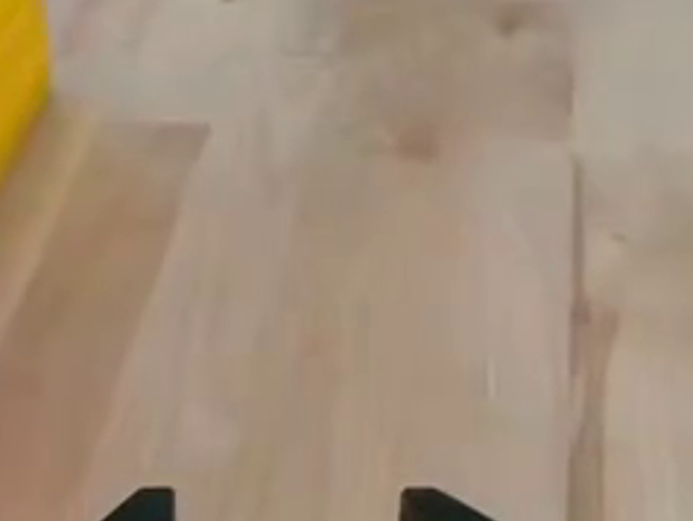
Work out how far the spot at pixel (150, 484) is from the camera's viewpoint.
~11 inches

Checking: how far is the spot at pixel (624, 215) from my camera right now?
~13 inches

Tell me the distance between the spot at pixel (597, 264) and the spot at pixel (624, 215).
~1 inch

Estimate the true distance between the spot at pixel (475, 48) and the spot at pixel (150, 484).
~9 inches

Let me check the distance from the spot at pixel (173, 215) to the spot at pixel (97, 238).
~1 inch

